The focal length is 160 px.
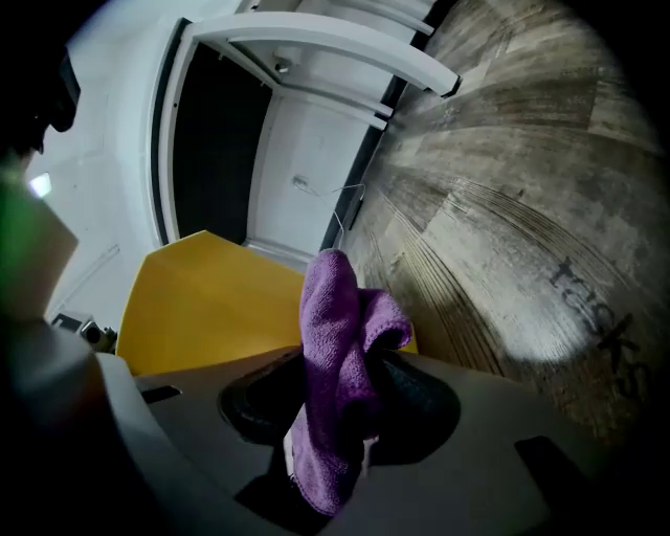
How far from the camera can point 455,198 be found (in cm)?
17.5

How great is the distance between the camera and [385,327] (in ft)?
0.266

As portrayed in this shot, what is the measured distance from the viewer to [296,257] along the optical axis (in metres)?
1.308

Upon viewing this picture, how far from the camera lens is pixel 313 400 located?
73mm

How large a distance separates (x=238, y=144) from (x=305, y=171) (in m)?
0.447

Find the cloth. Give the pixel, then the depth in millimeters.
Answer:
(335, 347), 81 millimeters

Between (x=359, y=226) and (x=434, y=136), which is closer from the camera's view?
(x=434, y=136)

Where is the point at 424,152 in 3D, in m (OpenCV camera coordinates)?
(0.192, -0.267, 0.282)

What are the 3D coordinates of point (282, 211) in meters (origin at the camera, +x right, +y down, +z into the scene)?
(-0.430, -0.441, 1.114)

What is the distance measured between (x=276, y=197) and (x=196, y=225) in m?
0.614

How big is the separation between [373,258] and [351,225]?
0.446m

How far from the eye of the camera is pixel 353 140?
2.710 ft

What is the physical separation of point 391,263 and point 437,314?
0.158 metres

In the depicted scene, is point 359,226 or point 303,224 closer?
point 359,226

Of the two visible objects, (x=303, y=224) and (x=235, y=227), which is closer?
(x=235, y=227)

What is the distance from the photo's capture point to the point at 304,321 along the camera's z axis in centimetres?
9.4

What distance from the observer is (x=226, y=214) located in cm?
79.3

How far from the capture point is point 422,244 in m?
0.226
